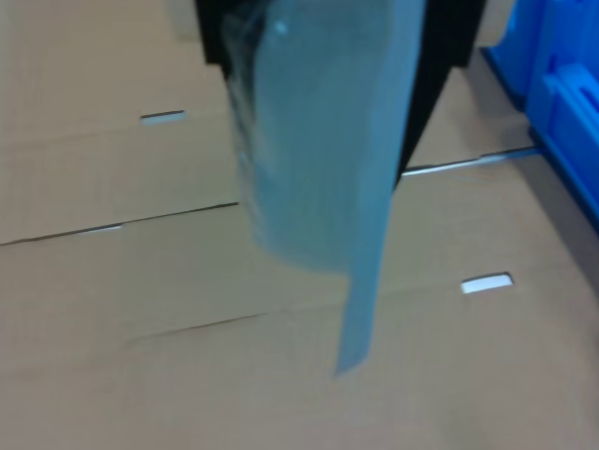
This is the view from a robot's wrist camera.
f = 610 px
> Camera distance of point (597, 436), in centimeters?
27.6 cm
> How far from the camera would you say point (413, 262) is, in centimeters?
33.1 cm
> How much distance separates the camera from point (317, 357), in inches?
11.7 in
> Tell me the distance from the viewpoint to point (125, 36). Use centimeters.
44.5 cm
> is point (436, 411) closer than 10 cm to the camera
no
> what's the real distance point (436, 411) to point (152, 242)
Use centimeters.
17.1 cm
